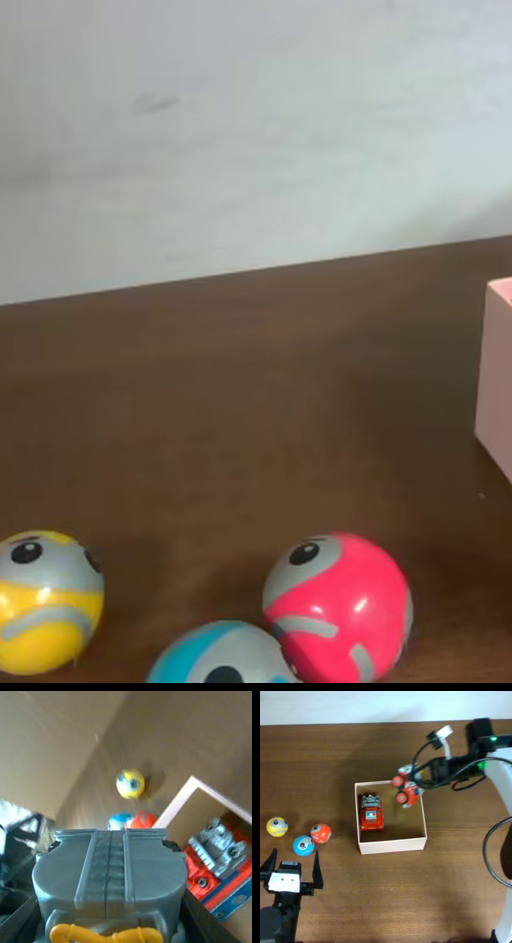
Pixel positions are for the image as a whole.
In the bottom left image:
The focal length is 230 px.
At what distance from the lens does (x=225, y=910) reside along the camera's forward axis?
25.7 cm

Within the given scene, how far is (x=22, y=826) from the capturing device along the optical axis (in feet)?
1.42

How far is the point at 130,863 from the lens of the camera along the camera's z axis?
0.09 metres

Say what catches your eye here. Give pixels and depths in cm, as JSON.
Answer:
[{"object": "red truck", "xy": [228, 867], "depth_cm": 23.0}]

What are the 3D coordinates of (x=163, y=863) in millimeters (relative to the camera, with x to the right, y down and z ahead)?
(13, 17, 85)

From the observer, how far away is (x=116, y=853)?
0.09 metres

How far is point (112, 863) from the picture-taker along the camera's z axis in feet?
0.28

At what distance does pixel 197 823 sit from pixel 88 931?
221mm

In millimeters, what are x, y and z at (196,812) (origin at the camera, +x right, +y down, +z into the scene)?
(75, -4, 261)

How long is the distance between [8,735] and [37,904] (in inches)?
33.81

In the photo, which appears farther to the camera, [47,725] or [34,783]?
[34,783]

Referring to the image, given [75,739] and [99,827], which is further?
[75,739]

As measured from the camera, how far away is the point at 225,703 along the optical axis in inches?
16.20

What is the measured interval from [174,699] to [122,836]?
0.55 m

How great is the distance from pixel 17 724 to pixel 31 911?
84.8 cm

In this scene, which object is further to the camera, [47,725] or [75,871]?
[47,725]

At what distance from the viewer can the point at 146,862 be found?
0.09 m

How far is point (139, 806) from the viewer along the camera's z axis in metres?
0.51
